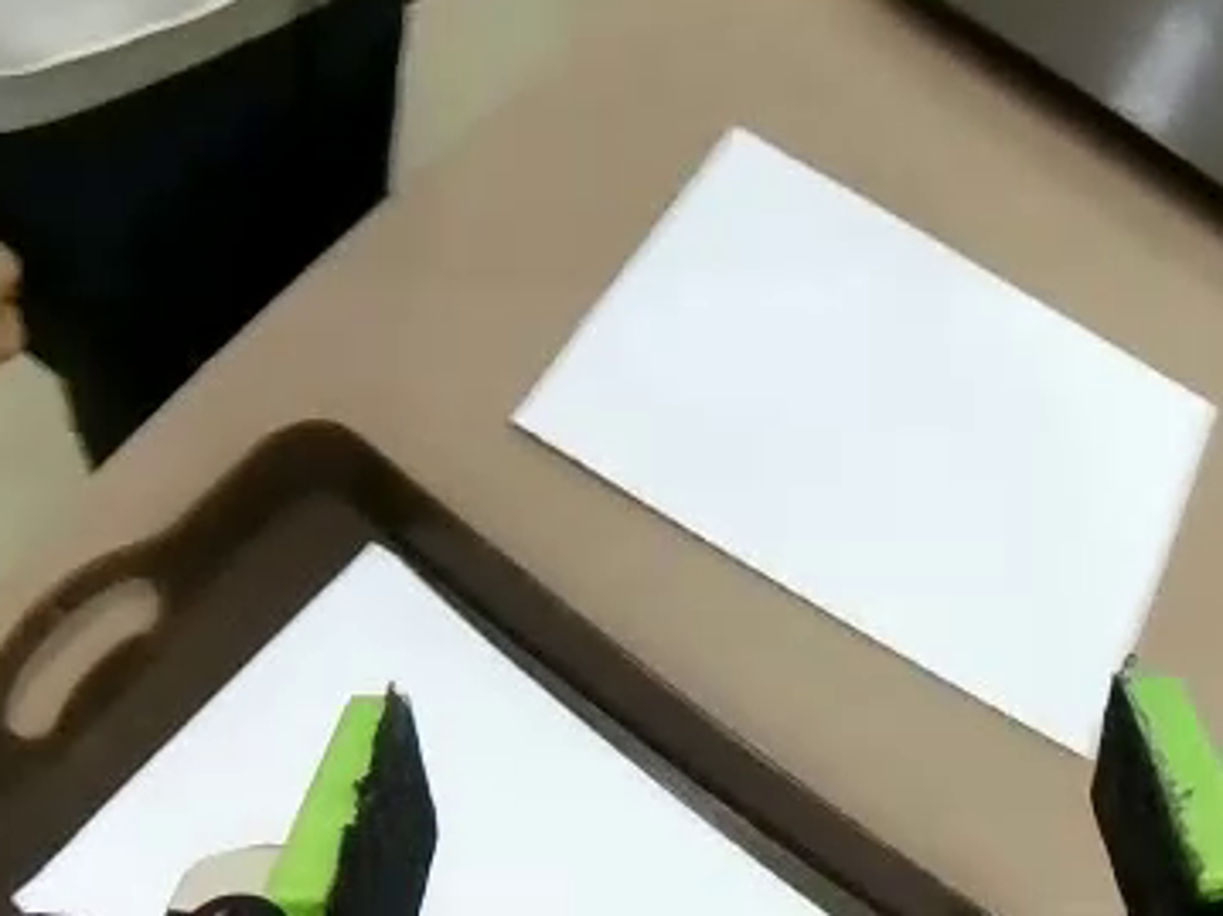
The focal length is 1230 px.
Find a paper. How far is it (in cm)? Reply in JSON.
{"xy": [795, 376], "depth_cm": 58.0}
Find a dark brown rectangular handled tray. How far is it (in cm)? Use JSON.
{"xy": [311, 495], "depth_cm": 49.1}
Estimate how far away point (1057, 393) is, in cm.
61.2
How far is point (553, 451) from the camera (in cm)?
53.2
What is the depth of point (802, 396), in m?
0.57
